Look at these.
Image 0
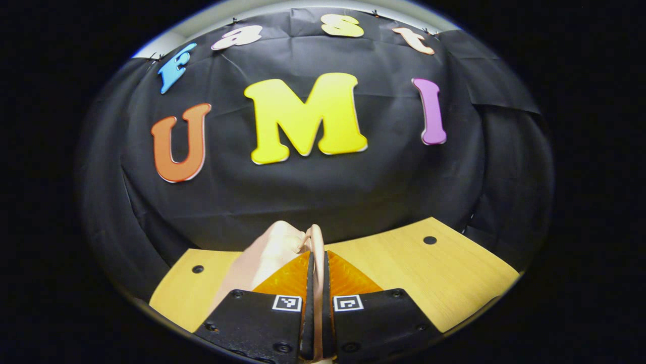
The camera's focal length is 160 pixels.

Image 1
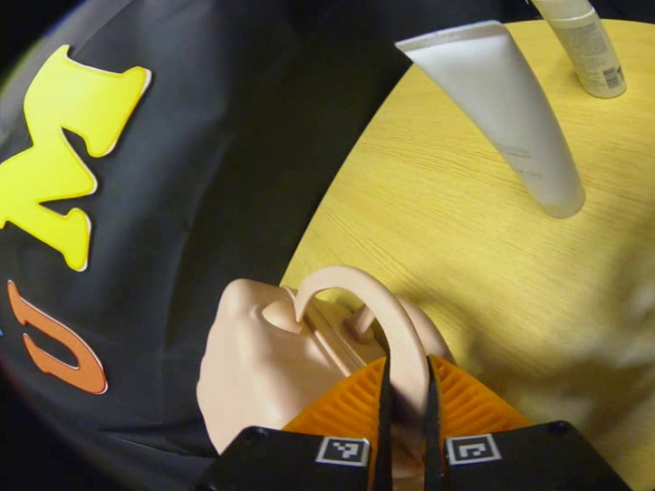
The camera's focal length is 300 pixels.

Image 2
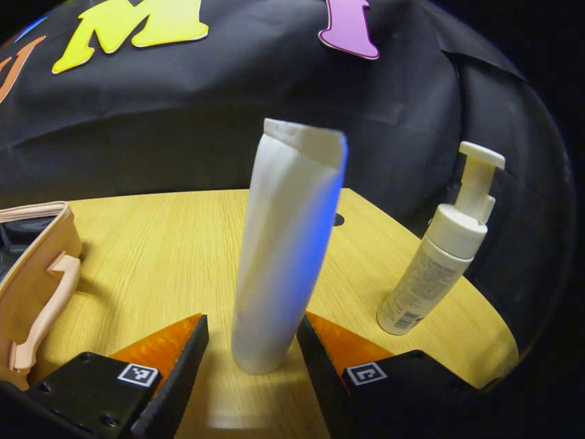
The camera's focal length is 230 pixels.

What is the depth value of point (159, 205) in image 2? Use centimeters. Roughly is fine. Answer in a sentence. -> That's 31 centimetres.
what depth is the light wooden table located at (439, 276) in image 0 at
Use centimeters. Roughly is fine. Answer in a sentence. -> It's 28 centimetres away.
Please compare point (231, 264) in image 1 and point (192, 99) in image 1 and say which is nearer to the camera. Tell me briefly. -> point (192, 99) in image 1
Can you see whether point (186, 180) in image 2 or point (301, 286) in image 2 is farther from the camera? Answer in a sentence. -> I'd go with point (186, 180) in image 2.
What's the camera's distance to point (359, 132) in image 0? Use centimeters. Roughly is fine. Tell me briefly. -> Looks like 44 centimetres.
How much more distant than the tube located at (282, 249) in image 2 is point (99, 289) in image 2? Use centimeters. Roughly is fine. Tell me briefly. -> By about 7 centimetres.
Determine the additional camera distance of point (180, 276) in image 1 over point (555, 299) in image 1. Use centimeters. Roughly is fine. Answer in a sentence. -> Point (180, 276) in image 1 sits 27 centimetres further back.
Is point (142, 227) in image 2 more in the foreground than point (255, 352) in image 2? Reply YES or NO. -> NO
